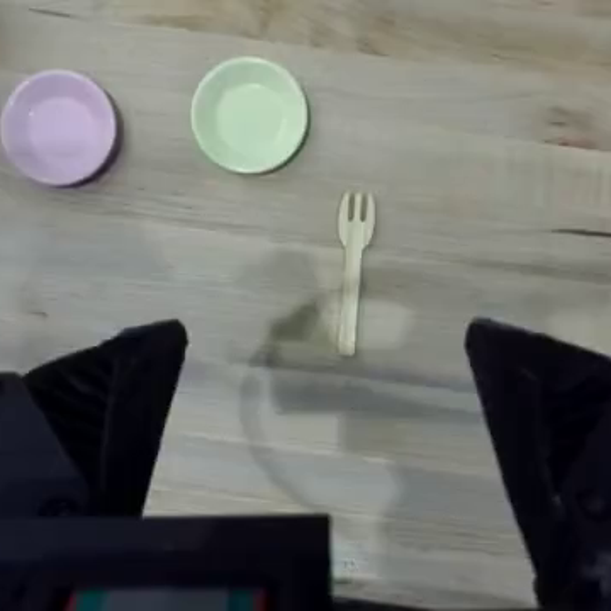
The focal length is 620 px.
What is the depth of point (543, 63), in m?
0.43
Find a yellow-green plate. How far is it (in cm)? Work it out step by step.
Pixel: (252, 111)
Endpoints: (192, 115), (308, 115)
Size in the image = 308 - 192 = 116 px
True size ~ 7.9 cm
Depth = focal length * true size / size in the image = 620 * 7.9 / 116 = 42.2 cm
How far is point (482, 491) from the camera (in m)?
0.43
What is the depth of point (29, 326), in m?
0.44
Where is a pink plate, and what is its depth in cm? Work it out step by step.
Pixel: (60, 121)
Endpoints: (7, 102), (111, 153)
Size in the image = sqrt((111 - 7)**2 + (153 - 102)**2) = 116 px
True size ~ 8.1 cm
Depth = focal length * true size / size in the image = 620 * 8.1 / 116 = 43.3 cm
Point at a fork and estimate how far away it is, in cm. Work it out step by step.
Pixel: (357, 204)
Endpoints: (356, 192), (356, 350)
Size in the image = 350 - 192 = 158 px
True size ~ 11.0 cm
Depth = focal length * true size / size in the image = 620 * 11.0 / 158 = 43.2 cm
